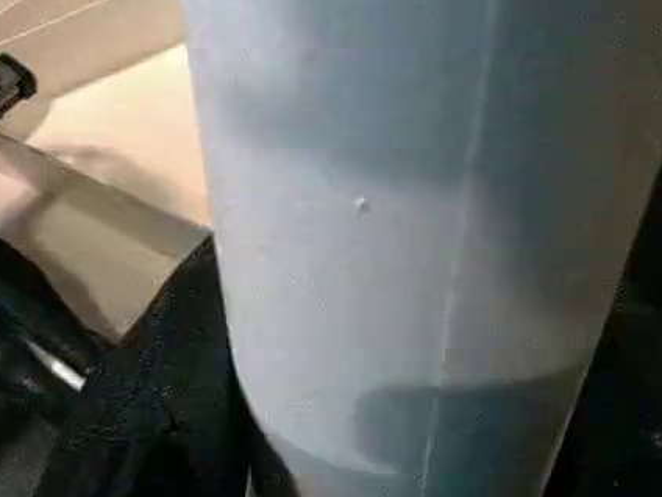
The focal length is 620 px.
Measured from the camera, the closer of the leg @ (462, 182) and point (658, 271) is the leg @ (462, 182).
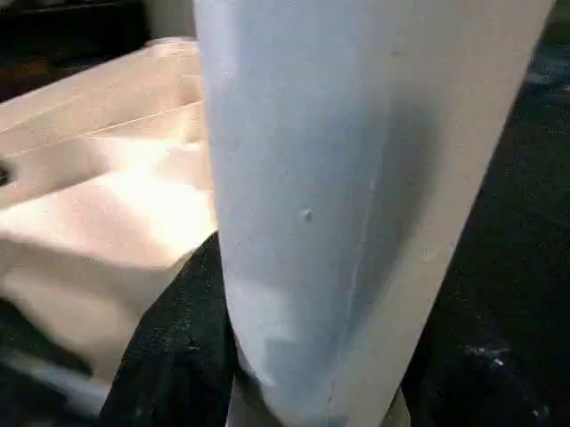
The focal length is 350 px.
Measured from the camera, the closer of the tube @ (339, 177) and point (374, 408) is the tube @ (339, 177).
